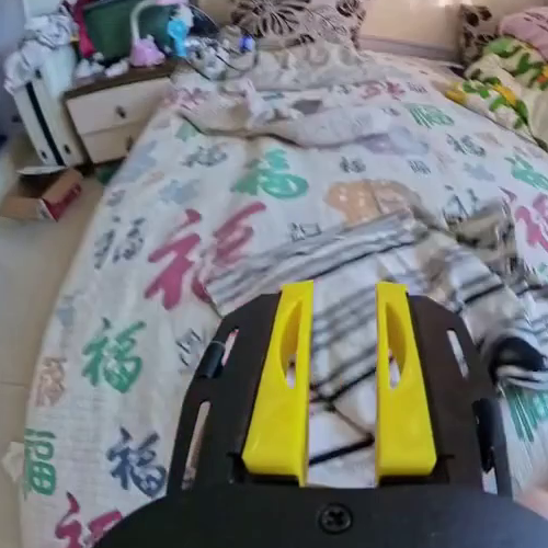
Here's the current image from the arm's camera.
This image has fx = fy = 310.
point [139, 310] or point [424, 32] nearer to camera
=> Point [139, 310]
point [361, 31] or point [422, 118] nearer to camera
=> Point [422, 118]
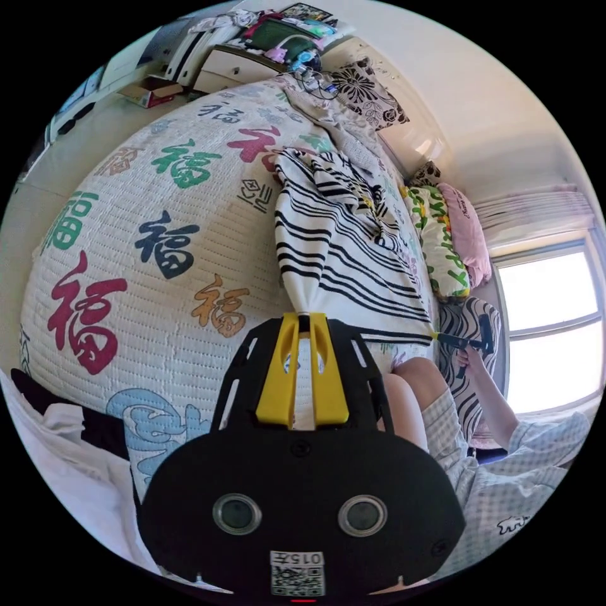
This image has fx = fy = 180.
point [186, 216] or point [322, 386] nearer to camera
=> Point [322, 386]
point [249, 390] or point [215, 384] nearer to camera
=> Point [249, 390]
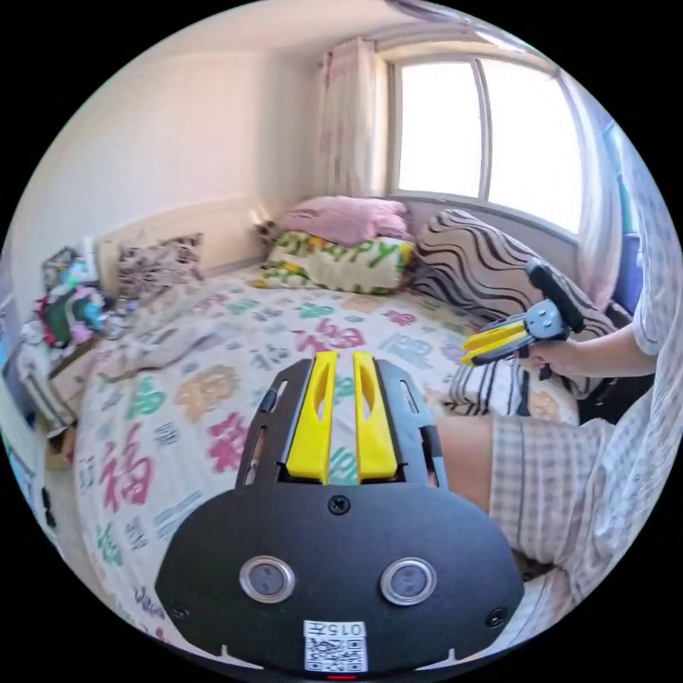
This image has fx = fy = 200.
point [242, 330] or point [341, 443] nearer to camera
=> Point [341, 443]
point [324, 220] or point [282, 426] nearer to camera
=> Point [282, 426]
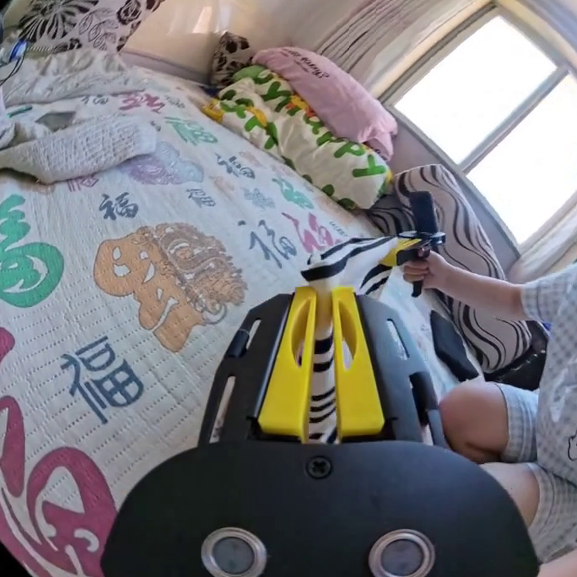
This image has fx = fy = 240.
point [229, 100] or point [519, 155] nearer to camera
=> Point [229, 100]
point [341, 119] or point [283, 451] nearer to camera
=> Point [283, 451]
